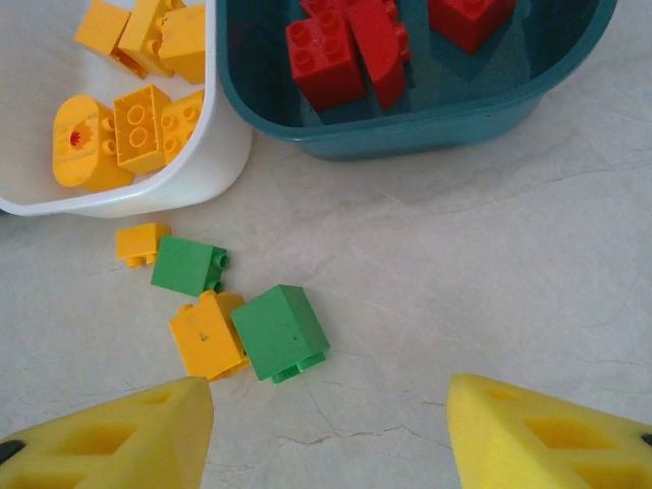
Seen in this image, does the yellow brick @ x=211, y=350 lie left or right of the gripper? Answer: left
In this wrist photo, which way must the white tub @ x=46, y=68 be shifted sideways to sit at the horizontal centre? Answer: right
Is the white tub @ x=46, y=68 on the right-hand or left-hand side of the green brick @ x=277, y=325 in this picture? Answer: left
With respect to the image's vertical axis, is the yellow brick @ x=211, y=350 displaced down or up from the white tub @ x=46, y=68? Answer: down
